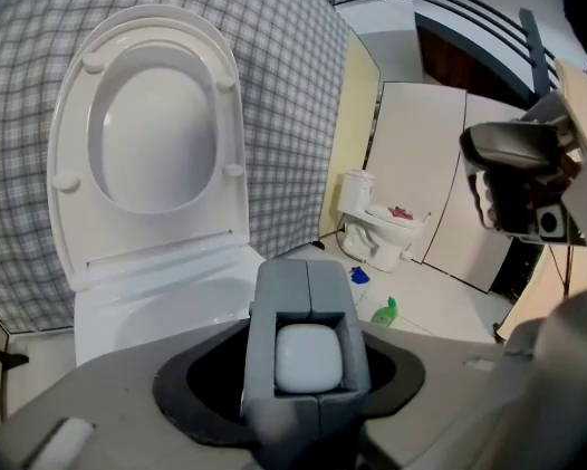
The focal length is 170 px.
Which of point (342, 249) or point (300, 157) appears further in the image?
point (342, 249)

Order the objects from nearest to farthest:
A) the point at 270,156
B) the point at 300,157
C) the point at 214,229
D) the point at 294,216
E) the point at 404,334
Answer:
the point at 404,334 → the point at 214,229 → the point at 270,156 → the point at 300,157 → the point at 294,216

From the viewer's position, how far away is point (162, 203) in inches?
10.81

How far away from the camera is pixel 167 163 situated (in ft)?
0.869

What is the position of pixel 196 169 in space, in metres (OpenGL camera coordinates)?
(-0.204, 0.140, -0.310)

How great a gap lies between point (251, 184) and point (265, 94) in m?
0.389

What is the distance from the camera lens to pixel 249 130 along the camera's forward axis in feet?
1.907

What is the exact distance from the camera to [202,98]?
0.845 ft

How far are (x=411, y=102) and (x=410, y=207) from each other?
1060 millimetres

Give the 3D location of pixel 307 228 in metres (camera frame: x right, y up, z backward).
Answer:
(0.100, 0.047, -1.200)

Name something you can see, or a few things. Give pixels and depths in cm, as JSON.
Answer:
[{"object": "toilet brush", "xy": [309, 358], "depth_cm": 6.8}]

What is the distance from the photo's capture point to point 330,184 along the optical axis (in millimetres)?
1246

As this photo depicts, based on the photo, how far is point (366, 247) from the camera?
126.6 centimetres

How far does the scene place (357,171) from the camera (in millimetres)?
1114

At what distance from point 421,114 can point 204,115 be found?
191.9 cm

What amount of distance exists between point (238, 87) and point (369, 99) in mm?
1591

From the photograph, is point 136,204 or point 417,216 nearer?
point 136,204

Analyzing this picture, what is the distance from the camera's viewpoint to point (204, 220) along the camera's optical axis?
1.032ft
